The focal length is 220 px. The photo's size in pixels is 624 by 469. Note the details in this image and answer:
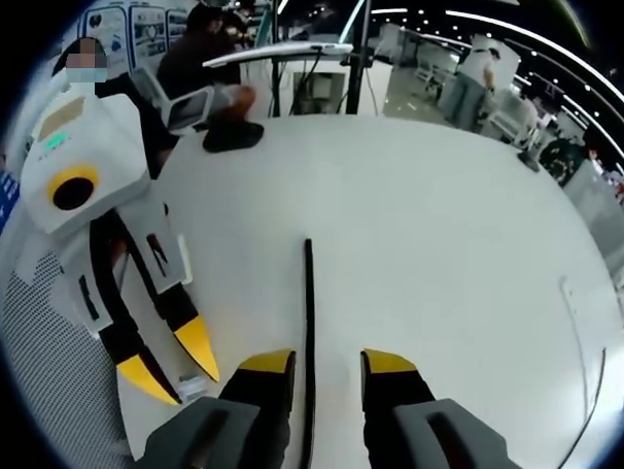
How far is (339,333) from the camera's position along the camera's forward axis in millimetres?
147

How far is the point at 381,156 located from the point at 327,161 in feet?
0.280

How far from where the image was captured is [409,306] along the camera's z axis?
160 millimetres

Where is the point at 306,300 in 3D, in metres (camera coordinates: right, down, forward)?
(-0.004, 0.050, 0.161)

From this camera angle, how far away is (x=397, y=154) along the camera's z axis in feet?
1.001

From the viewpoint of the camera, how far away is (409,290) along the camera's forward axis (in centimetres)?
16.9

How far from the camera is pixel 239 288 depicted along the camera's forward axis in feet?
0.549

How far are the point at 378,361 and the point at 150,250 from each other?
5.12 inches

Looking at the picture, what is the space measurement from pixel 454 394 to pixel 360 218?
0.190 meters

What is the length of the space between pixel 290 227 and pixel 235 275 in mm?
70

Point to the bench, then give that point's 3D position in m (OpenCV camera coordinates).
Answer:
(444, 246), at (0.139, 0.012, 0.199)

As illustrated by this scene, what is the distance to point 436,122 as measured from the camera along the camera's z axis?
2.252 m

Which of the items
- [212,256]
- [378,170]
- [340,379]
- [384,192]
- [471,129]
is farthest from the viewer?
[471,129]

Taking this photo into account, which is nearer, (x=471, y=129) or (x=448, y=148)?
(x=448, y=148)

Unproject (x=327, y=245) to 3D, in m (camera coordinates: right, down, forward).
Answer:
(0.014, 0.010, 0.196)

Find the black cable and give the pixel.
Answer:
[310,310]

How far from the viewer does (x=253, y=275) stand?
17.5cm

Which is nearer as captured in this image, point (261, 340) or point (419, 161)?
point (261, 340)

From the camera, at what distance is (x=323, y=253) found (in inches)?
7.51
